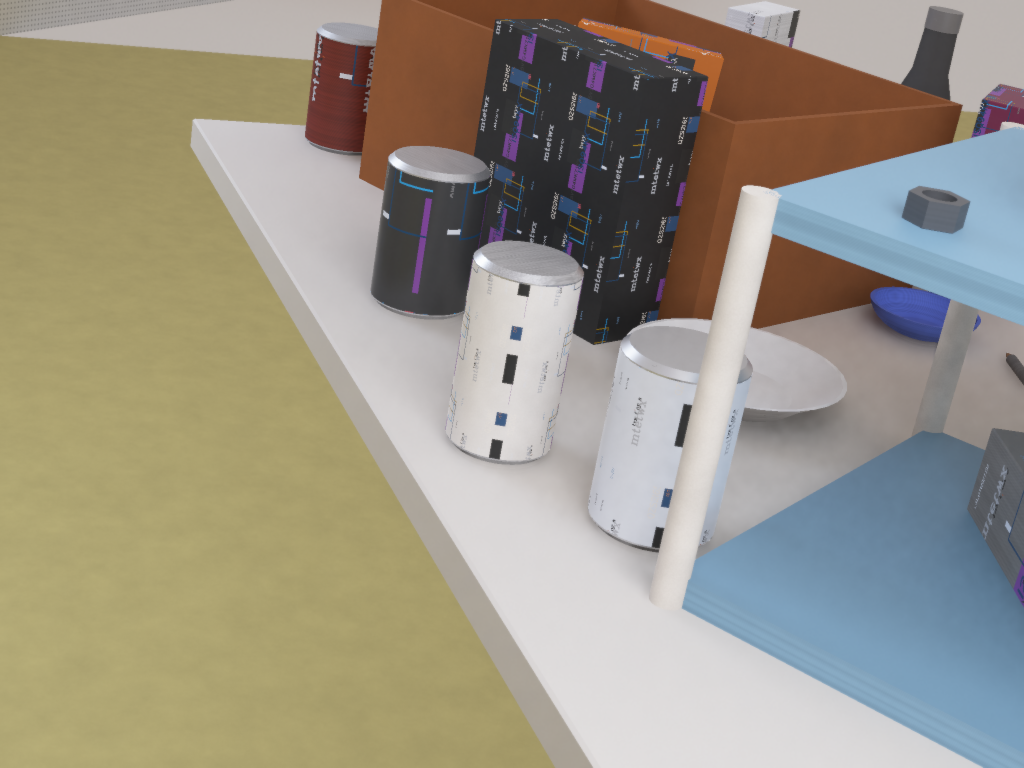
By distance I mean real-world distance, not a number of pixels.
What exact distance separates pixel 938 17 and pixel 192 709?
1406mm

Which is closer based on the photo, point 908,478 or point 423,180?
point 908,478

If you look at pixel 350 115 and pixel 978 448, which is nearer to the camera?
pixel 978 448

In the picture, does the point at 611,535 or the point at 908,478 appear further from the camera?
the point at 908,478

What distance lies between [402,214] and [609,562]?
0.36 meters

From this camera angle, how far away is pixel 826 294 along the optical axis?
1311 mm

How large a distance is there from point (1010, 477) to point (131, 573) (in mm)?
1859

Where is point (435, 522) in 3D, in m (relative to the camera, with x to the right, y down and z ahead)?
(-0.043, 0.078, 0.904)

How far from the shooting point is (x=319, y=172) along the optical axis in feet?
4.76

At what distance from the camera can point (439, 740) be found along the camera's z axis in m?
2.27

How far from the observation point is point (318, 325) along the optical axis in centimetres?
113.1

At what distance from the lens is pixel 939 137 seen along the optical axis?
133.4cm

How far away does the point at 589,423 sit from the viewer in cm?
104.5

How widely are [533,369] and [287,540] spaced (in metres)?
1.83

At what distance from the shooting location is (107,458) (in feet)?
9.40

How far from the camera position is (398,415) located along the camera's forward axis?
100.9 centimetres

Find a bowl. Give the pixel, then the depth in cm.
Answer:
[912, 311], 134.3 cm

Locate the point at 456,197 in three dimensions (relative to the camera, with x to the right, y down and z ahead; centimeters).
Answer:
(-3.9, -13.0, 112.7)
